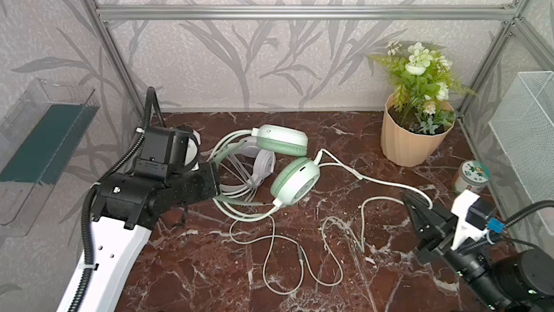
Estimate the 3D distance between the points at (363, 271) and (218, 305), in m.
0.374
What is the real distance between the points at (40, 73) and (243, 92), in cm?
60.5
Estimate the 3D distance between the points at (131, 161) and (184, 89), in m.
0.746
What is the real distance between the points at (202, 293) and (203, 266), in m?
0.065
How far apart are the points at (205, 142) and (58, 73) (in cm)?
45.7
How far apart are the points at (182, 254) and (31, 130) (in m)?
0.462
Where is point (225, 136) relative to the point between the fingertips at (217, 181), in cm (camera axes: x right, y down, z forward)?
2.1, -9.5, -2.6
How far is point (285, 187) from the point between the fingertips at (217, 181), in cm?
18.0
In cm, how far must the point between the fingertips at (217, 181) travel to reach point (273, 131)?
18.2
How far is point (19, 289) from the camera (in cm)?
72.2
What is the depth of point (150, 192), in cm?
44.8
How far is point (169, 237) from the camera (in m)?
0.931
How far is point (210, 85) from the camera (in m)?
1.192
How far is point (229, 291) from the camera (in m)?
0.840
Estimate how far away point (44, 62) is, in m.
0.793
